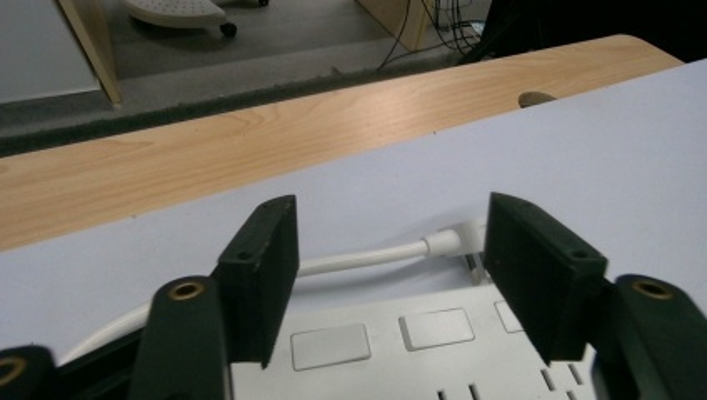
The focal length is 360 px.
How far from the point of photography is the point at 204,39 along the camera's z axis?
4.982ft

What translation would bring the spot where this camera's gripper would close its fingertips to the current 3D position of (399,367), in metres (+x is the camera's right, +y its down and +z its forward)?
(0.007, 0.058, 0.025)

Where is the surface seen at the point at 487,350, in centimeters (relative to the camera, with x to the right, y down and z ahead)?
(5.5, 6.1, 14.5)

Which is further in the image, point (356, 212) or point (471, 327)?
point (356, 212)

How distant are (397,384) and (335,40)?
1.68 meters

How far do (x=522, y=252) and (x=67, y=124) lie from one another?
1.42m

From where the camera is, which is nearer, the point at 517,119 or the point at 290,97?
the point at 517,119

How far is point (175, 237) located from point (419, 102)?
0.23 meters

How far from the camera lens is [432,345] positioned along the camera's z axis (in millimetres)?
143

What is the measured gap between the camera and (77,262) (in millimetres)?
177

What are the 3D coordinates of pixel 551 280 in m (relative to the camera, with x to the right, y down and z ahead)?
(0.041, 0.017, 0.074)

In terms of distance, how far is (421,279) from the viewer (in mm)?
192

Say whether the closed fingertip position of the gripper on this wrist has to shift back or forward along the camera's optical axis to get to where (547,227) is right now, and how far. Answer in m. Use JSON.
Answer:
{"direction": "back", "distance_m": 0.031}

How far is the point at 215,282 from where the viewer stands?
7.0 centimetres

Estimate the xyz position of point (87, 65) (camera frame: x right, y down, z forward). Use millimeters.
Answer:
(-798, -403, 1079)

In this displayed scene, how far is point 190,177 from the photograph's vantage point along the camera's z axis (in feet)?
0.81

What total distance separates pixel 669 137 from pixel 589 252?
321 mm

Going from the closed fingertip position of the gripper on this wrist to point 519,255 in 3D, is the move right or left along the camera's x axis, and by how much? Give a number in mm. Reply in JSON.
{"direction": "right", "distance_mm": 30}

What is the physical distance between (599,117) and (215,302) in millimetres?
349

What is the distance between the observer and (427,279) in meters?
0.19

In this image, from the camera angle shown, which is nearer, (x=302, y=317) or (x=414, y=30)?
(x=302, y=317)

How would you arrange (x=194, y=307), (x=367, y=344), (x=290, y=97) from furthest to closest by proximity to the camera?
(x=290, y=97) > (x=367, y=344) > (x=194, y=307)

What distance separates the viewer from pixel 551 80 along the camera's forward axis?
0.38m

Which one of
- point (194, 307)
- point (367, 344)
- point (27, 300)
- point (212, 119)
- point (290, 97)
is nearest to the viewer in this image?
point (194, 307)

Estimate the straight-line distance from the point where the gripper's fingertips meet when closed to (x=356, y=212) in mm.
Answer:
103

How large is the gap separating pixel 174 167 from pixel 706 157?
40.7 cm

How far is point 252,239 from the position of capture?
0.262 ft
